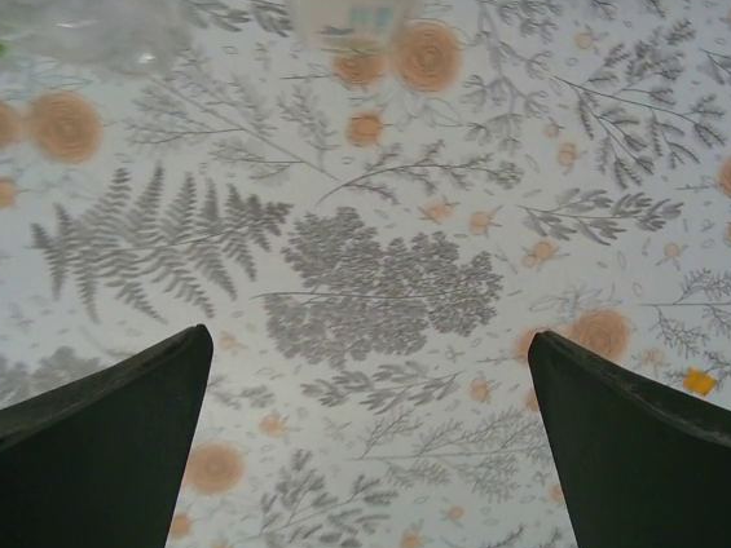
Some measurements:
(1) Is the camera more than 600 millimetres away from pixel 69,49?
Solution: nope
(2) farther from camera: pixel 470,456 or pixel 149,230? Reply in plain English.
Solution: It's pixel 470,456.
(3) For this image, is the camera closer to pixel 485,512 or not, when compared with pixel 528,133?
Solution: nope
(4) is the camera less than 200 millimetres away from pixel 349,465
Solution: nope
